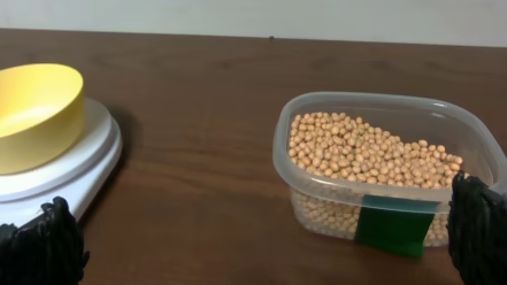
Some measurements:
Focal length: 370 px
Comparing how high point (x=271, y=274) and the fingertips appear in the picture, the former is lower.
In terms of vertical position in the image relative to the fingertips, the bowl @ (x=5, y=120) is further up.
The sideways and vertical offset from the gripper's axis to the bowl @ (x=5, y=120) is 0.23 metres to the left and 0.10 metres down.
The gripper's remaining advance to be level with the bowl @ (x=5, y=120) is 0.24 metres.
